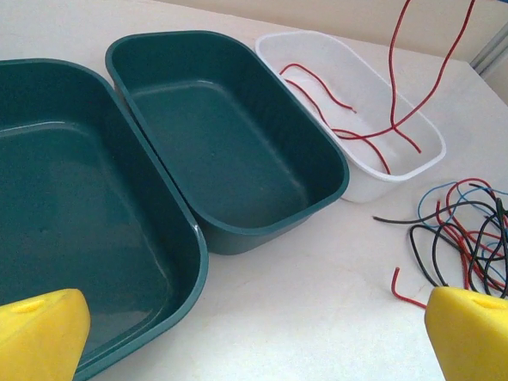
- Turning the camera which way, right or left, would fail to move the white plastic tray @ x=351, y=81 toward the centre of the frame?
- Left.
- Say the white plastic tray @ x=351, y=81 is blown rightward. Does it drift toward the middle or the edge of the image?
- The edge.
